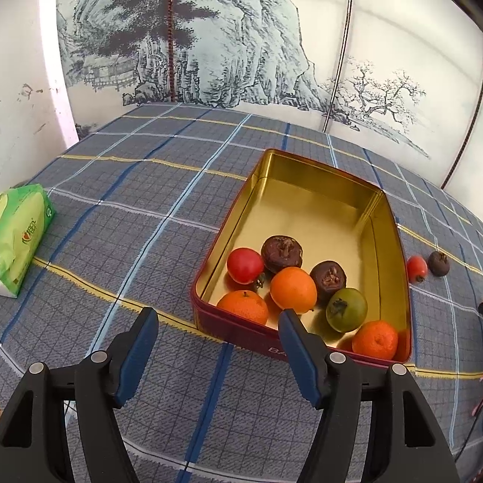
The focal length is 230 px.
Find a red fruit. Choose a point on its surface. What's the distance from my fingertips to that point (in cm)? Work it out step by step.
Where the fingertips would meet: pixel (216, 310), depth ≈ 13.1 cm
Red fruit: pixel (244, 262), depth ≈ 18.6 cm
Ahead = object depth - fingertip depth = 18.6 - 13.1 = 5.5 cm
Right of the fingertips ≈ 2.2 cm
Down from the fingertips ≈ -2.6 cm
Straight-line distance = sqrt(ahead^2 + right^2 + down^2) = sqrt(5.5^2 + 2.2^2 + (-2.6)^2) = 6.5 cm
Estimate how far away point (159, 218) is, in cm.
25.1
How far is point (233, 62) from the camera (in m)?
0.49
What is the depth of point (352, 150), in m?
0.43
